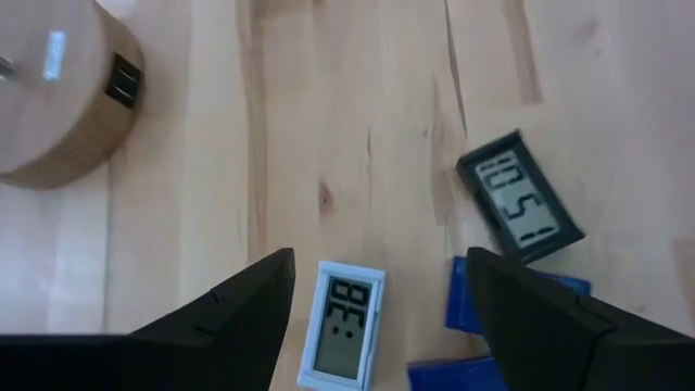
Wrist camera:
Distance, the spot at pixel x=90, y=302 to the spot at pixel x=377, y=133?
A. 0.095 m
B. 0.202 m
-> B.
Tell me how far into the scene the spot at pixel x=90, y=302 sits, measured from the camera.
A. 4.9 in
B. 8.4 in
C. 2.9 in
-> B.
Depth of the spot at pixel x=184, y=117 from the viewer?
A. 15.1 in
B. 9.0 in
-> B.
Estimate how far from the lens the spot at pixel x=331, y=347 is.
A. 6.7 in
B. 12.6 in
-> A.
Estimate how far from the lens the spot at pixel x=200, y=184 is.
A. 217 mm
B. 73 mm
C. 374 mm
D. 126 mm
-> A.
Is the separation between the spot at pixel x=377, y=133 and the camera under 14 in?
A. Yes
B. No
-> A.
